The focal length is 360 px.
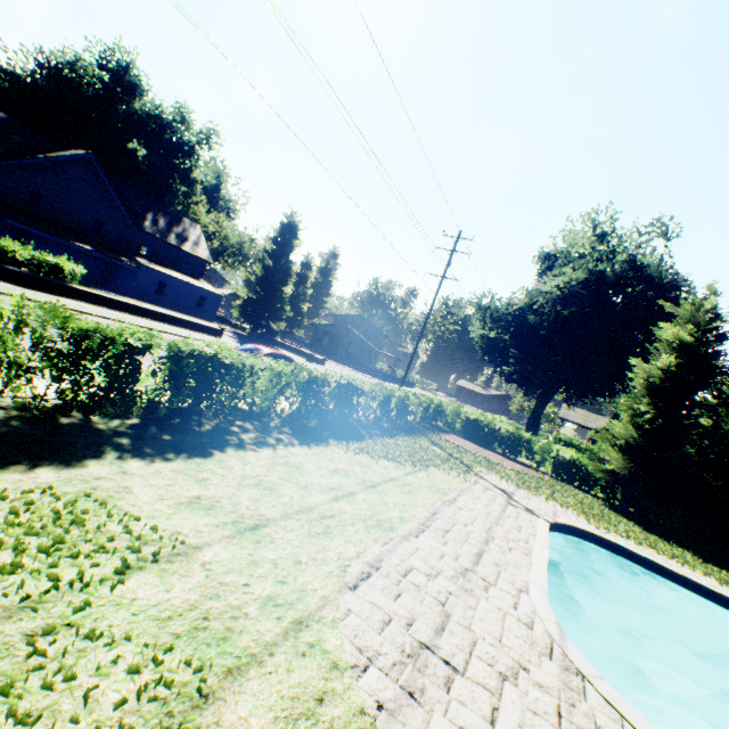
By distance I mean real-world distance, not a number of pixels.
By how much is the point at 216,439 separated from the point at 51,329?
3.58 meters

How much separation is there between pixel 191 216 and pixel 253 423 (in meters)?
56.4

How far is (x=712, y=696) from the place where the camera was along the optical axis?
1045 cm

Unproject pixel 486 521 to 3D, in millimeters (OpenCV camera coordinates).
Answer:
(3147, 4025, 9367)

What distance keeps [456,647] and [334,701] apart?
1.88 meters

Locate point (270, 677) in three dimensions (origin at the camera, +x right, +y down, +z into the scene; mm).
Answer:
(-812, 2701, 3148)

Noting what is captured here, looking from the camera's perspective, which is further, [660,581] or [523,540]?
[660,581]

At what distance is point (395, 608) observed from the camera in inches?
183

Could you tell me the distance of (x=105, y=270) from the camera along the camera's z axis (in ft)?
124

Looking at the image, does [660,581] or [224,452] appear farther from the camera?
[660,581]

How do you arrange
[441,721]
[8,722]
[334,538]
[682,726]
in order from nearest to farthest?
[8,722]
[441,721]
[334,538]
[682,726]

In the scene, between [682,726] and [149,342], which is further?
[682,726]

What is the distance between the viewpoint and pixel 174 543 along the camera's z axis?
13.8 feet

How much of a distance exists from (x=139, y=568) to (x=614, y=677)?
1269 centimetres

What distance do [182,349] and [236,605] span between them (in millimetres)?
5280

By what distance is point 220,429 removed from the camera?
28.4 feet

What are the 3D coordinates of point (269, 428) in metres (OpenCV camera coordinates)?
(-2.66, 1.80, 10.20)

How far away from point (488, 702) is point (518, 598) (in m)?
2.70

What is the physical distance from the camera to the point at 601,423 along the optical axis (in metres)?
51.9

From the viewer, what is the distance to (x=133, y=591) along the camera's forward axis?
137 inches

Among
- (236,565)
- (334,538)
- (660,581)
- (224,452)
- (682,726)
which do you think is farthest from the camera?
(660,581)

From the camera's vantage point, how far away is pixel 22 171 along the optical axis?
30.5 metres

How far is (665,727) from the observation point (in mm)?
8641
